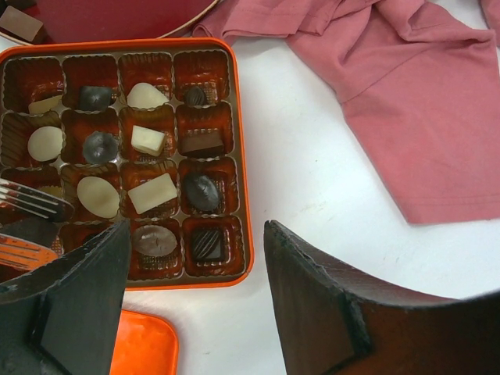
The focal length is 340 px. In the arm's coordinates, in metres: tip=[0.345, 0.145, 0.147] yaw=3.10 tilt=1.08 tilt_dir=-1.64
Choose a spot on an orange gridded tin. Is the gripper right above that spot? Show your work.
Orange gridded tin: pixel (37, 72)
Where the gripper would land: (190, 239)
Error right in the picture ≈ -0.124 m
Error up in the picture ≈ 0.131 m
Picture right, in the arm's axes = (cos(yaw), sin(yaw)) = (cos(3.10), sin(3.10)) = (-0.999, 0.042)
Picture up, in the arm's axes = (-sin(yaw), cos(yaw)) = (-0.042, -0.999)
Move = error right × picture right + error up × picture up = -0.124 × (-0.999, 0.042) + 0.131 × (-0.042, -0.999) = (0.118, -0.136) m
Target = tip + move = (0.345, 0.145) + (0.118, -0.136) = (0.463, 0.009) m
Distance to move = √(0.118² + (-0.136)²) = 0.180 m
Lined up (within 0.02 m)? 0.180 ≥ 0.02, so no
